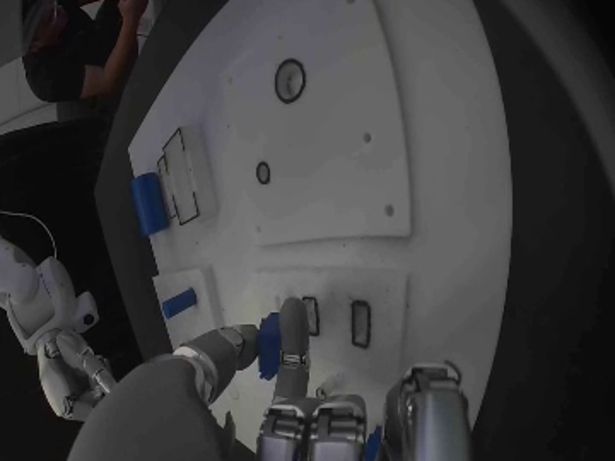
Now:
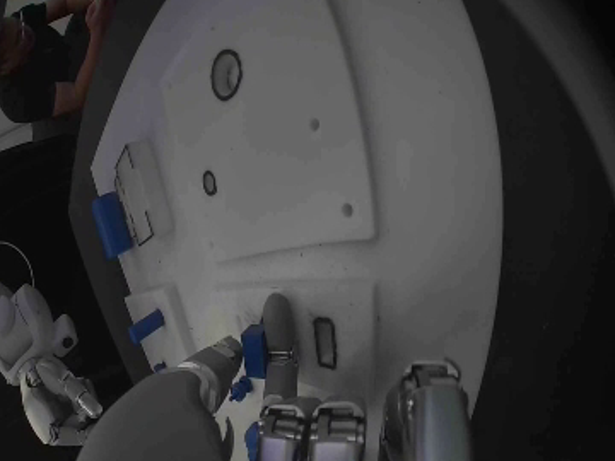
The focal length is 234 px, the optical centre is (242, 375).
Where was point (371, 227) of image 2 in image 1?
[408, 227]
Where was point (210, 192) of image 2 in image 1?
[263, 181]
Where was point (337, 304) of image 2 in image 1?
[374, 290]
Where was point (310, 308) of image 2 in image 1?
[349, 292]
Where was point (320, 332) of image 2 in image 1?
[356, 313]
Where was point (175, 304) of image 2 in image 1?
[209, 285]
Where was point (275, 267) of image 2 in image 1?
[318, 255]
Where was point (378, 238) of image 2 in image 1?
[413, 236]
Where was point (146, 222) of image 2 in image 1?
[192, 203]
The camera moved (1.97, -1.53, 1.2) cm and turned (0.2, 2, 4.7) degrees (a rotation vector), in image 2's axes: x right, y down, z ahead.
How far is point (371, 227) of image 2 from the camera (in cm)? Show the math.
Match in image 1: (408, 227)
Lens distortion: too large to triangulate
Depth by eye ≈ 7.5 cm
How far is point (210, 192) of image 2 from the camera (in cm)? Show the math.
Match in image 1: (263, 181)
Lens distortion: too large to triangulate
Depth by eye ≈ 12.4 cm
